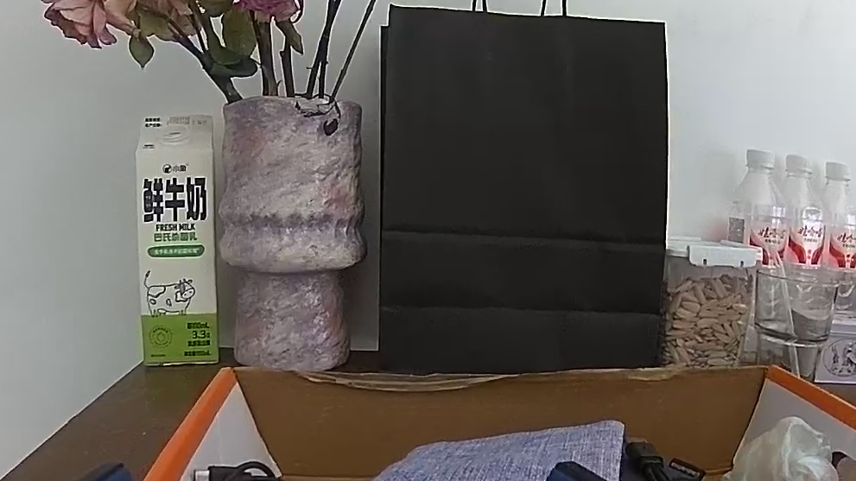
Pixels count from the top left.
If we cropped this photo down to only its right half, would the milk carton seen at (177, 248) still be in it?
no
The milk carton seen at (177, 248) should sit in the middle of the final image. Adding canvas is not allowed, only trimming: which side, right or left?
right
